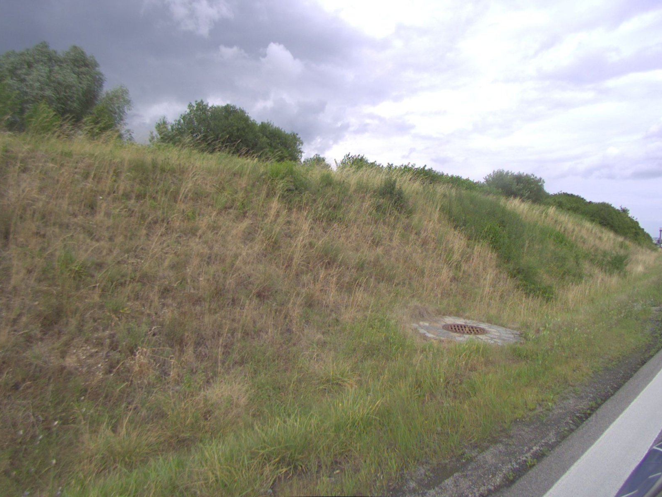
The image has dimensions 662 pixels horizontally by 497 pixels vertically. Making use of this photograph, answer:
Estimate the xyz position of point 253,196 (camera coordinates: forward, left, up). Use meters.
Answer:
(9.79, 1.85, 1.19)

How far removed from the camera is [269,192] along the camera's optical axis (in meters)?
10.4

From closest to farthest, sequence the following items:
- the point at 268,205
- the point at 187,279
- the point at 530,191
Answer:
1. the point at 187,279
2. the point at 268,205
3. the point at 530,191

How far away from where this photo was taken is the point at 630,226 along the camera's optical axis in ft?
210

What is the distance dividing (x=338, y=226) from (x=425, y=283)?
259 cm

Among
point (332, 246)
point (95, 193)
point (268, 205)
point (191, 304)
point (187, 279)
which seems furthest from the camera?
point (268, 205)

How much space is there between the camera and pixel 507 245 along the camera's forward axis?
46.2 feet

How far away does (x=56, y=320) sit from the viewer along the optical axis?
4.98 m

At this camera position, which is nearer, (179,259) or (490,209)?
(179,259)

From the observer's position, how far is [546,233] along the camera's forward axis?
65.6ft

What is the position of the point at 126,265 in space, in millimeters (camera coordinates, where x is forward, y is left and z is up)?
(6113, 3016, -245)

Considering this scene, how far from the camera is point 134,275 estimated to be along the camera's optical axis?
6.03 m

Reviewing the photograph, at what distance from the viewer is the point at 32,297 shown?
16.7ft

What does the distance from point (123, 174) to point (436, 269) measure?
780cm

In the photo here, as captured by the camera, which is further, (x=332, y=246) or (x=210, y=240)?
(x=332, y=246)

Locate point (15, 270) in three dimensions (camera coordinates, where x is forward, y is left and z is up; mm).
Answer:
(5301, 4028, -264)

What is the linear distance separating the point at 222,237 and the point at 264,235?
35.7 inches

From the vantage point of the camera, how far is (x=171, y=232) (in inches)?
287

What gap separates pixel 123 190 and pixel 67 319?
3.22 m

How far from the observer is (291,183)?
34.3 feet

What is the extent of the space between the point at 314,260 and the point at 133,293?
11.8 feet

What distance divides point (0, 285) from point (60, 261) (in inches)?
26.3

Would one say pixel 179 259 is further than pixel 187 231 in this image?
No
